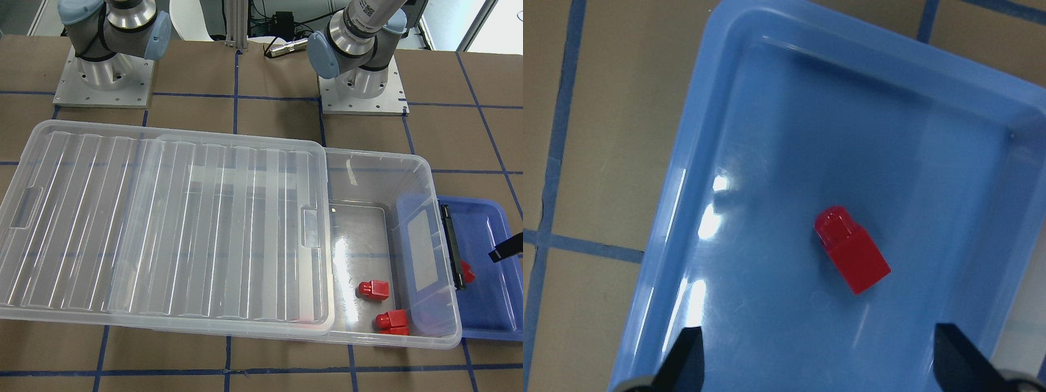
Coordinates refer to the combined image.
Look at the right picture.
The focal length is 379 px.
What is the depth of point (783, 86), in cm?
25.9
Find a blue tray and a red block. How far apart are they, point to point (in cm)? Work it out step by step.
Blue tray: at (682, 212), depth ≈ 24.6 cm
Red block: at (852, 251), depth ≈ 24.8 cm
Difference across the image ≈ 11.4 cm
Depth difference = 24.8 − 24.6 = 0.2 cm
Total distance = √(difference across the image² + depth difference²) = √(11.4² + 0.2²) = 11.4 cm
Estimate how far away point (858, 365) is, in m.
0.29
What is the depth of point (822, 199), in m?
0.27
